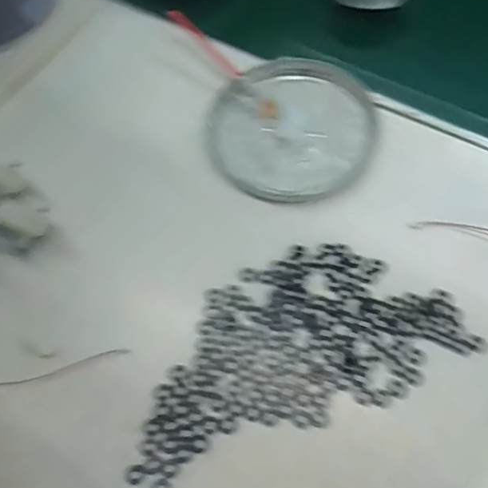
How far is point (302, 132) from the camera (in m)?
0.360
